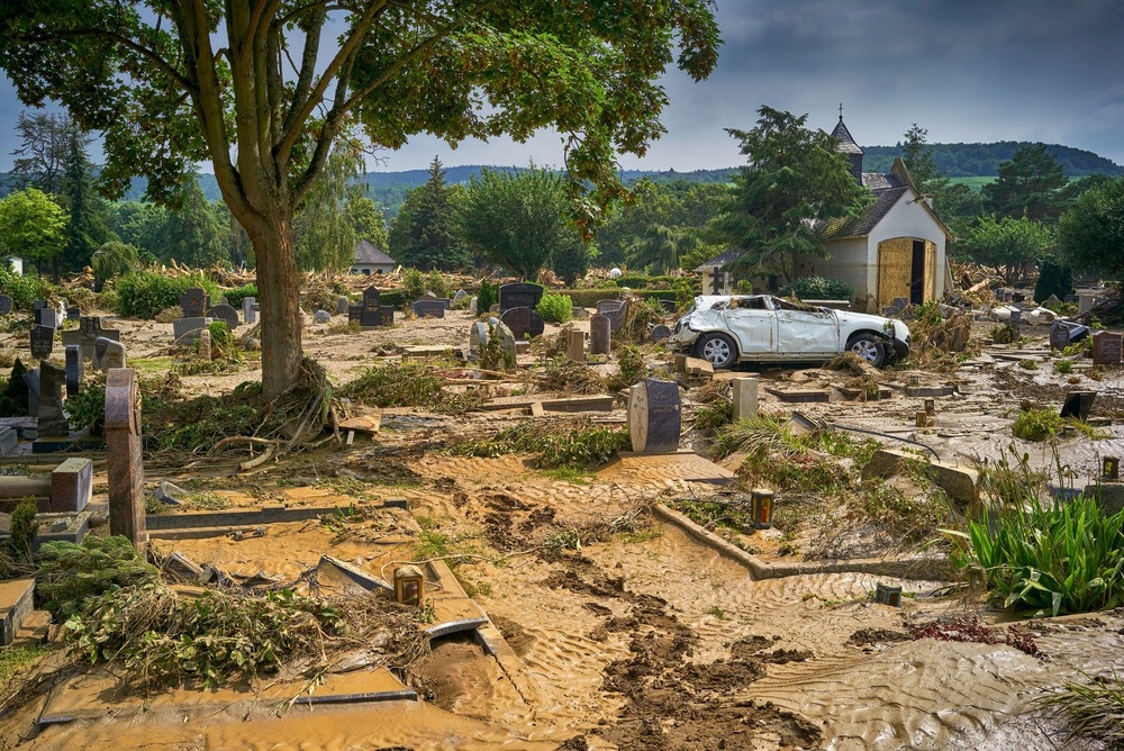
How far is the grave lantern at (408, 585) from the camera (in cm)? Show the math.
Edge pixels: (408, 564), (408, 605)
Actual size ≈ 26.9 cm
Apparent size = 605 - 564 = 41 px
Focal length ≈ 900 px
Distance from the camera = focal length · actual size / apparent size = 900 · 26.9 / 41 = 590.5 cm
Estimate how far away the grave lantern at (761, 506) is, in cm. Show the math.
Edge pixels: (762, 488), (762, 529)
Actual size ≈ 37.9 cm
Apparent size = 529 - 488 = 41 px
Distance from the camera = focal length · actual size / apparent size = 900 · 37.9 / 41 = 832.0 cm
